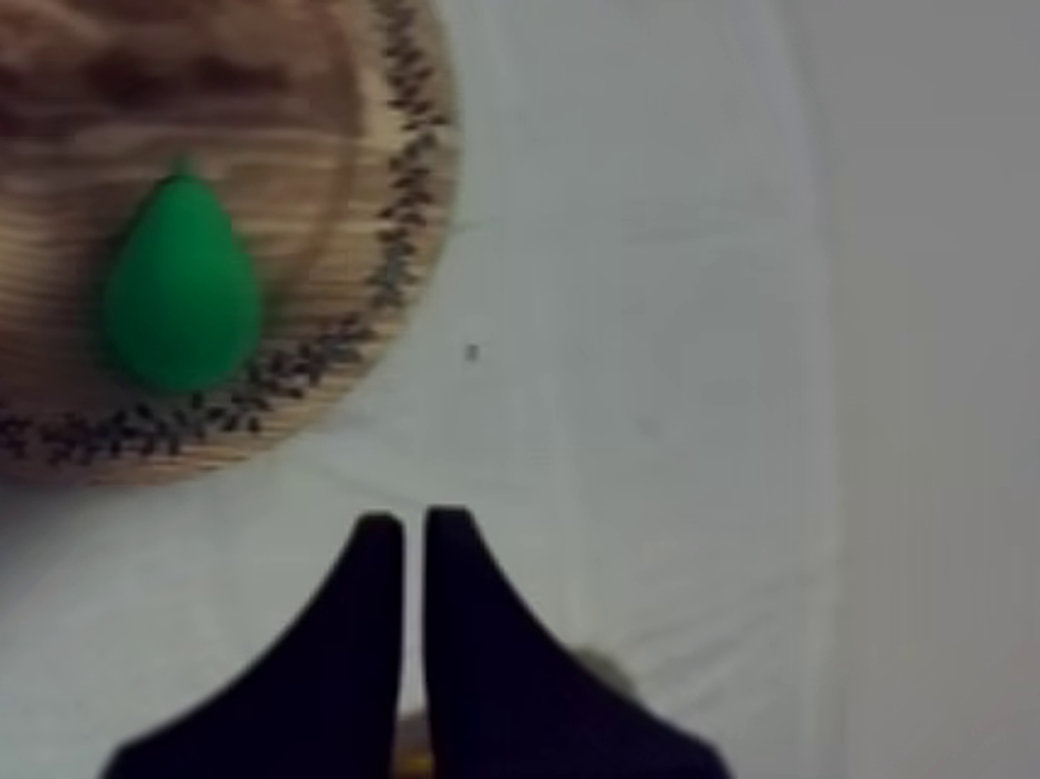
Planning a pinch grasp: is the green pear seen at x=183, y=288 narrower than the 10 cm finger gap? (yes/no) Yes.
